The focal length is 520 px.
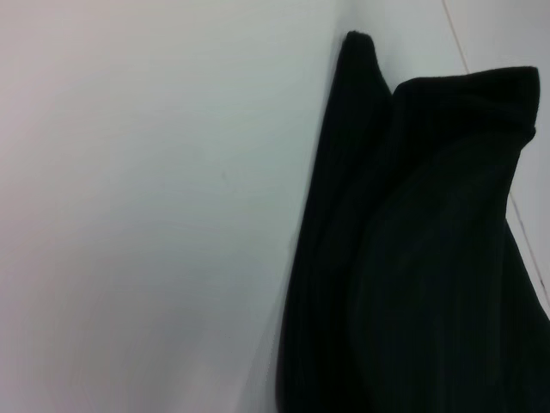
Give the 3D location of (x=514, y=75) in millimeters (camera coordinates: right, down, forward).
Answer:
(106, -58, 228)

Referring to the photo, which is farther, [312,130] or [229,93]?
[312,130]

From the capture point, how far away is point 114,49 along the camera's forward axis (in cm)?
13.6

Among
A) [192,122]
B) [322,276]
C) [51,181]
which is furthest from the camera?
[322,276]

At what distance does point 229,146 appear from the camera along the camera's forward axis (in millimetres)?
170

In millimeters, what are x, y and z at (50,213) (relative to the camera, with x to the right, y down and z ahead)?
(-49, 1, 118)

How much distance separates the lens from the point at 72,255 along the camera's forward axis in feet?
0.400

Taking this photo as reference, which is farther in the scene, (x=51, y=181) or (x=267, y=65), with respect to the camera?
(x=267, y=65)

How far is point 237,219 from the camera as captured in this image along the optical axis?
0.171 metres

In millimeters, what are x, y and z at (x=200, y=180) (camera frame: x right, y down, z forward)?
(-21, -9, 158)

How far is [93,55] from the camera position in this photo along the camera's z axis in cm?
13.0

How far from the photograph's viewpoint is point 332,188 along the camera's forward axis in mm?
216

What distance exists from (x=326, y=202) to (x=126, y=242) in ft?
0.325

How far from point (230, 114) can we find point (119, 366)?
85mm

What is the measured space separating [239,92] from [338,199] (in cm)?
6.8

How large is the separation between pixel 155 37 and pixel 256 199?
0.061 m

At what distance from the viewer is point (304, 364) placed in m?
0.191

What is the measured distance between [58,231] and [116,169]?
0.073 feet

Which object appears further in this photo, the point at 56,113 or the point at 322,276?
the point at 322,276

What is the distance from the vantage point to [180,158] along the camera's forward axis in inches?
5.96

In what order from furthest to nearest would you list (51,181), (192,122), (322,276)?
(322,276) > (192,122) > (51,181)

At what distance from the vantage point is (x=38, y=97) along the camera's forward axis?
118 millimetres

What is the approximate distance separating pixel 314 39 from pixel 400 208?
83 millimetres
